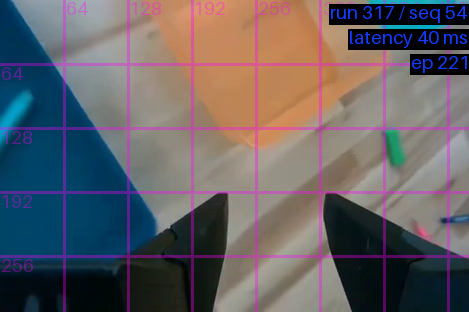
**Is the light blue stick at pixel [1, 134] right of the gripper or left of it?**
left

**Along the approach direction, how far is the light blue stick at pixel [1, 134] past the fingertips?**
115 millimeters

